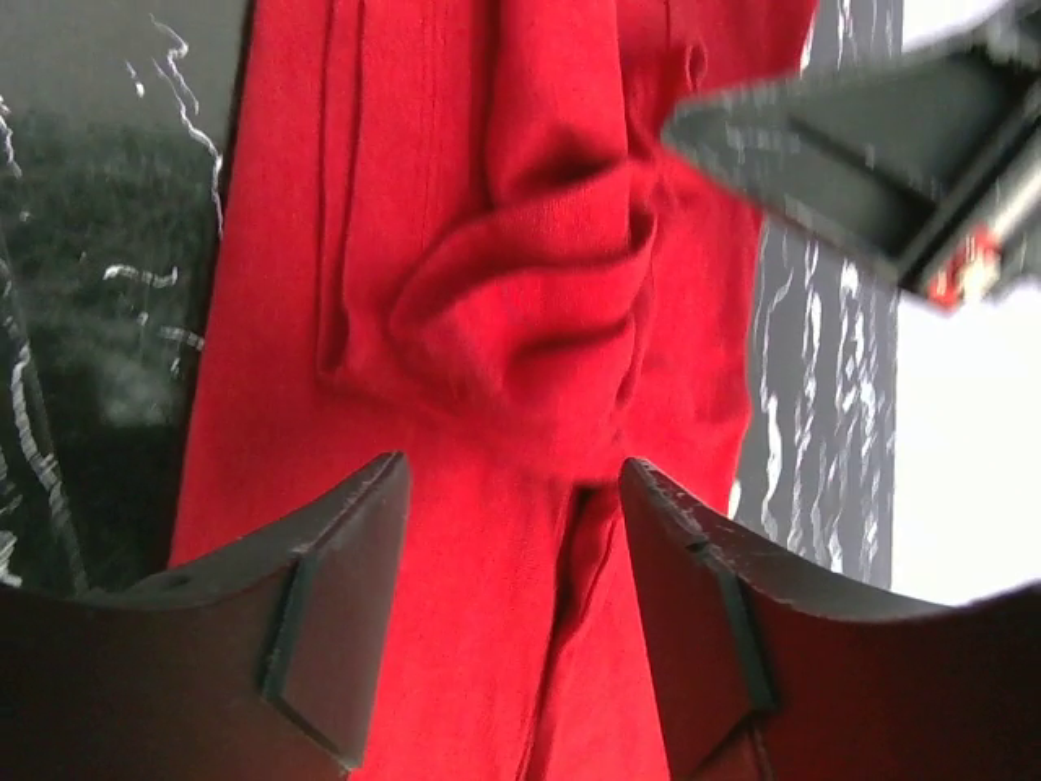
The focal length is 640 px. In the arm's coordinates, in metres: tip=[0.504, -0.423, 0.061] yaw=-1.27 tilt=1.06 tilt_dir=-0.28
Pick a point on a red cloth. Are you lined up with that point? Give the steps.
Red cloth: pixel (475, 277)
Spot straight below the gripper: (424, 461)
Gap right in the picture ≈ 0.006 m
Gap up in the picture ≈ 0.049 m
Picture right, in the arm's axes = (cos(yaw), sin(yaw)) = (cos(-1.27), sin(-1.27)) = (0.296, -0.955)
Picture up, in the arm's axes = (-sin(yaw), cos(yaw)) = (0.955, 0.296)
Move = gap right * picture right + gap up * picture up = 0.006 * (0.296, -0.955) + 0.049 * (0.955, 0.296) = (0.049, 0.009) m
Target = tip + move = (0.504, -0.423) + (0.049, 0.009) = (0.553, -0.414) m
Distance to move = sqrt(0.049^2 + 0.009^2) = 0.050 m
Lined up (within 0.02 m)? 0.050 >= 0.02, so no
